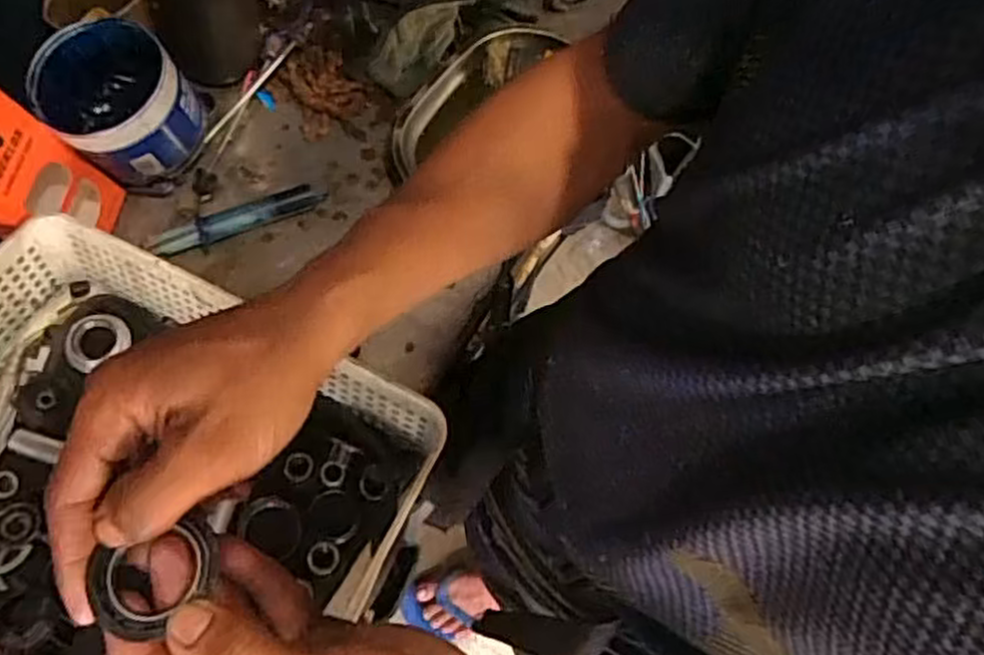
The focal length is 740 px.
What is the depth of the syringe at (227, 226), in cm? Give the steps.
Edges: (150, 250), (323, 190)
Physical size ≈ 15.0 cm
Apparent size = √((323 - 150)² + (250 - 190)²) = 183 px
Depth = focal length · physical size / apparent size = 740 · 15.0 / 183 = 60.7 cm
